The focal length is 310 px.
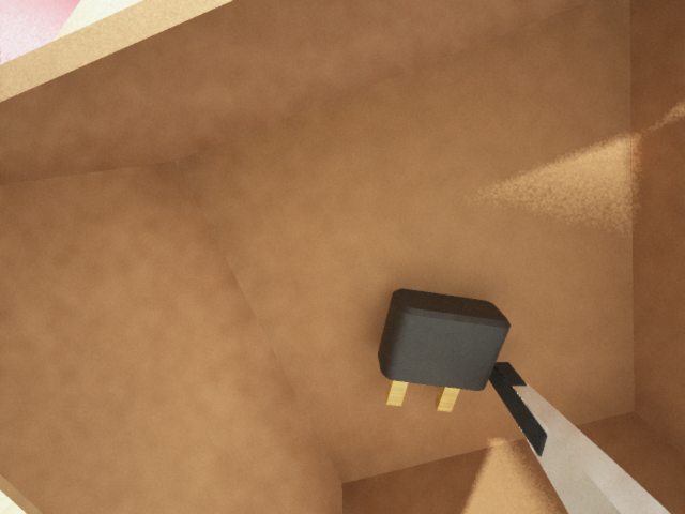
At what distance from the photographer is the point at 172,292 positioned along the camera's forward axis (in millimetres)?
83

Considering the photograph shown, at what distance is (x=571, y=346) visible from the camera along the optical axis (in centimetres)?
13.5

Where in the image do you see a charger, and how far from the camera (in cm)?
(439,344), 11.1 cm

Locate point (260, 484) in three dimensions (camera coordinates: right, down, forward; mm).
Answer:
(-25, 69, 94)

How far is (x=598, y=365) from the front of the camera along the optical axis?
0.14m

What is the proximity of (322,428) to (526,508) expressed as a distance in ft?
0.30

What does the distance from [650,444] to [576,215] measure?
0.11 m

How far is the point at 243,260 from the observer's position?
119 millimetres

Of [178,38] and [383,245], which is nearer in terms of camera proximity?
[178,38]

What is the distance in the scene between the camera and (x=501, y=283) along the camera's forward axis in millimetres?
124

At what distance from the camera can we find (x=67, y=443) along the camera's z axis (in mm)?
48

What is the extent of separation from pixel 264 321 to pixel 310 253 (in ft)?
0.12

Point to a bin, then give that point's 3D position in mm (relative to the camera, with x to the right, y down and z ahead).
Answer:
(306,240), at (-13, -6, 116)

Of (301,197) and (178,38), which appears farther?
(301,197)

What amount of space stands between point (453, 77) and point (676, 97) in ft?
0.20

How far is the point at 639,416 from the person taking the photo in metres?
0.15

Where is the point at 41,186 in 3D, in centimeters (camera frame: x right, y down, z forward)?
(-5.6, -1.3, 5.7)

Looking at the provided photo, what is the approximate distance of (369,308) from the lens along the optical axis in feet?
0.42
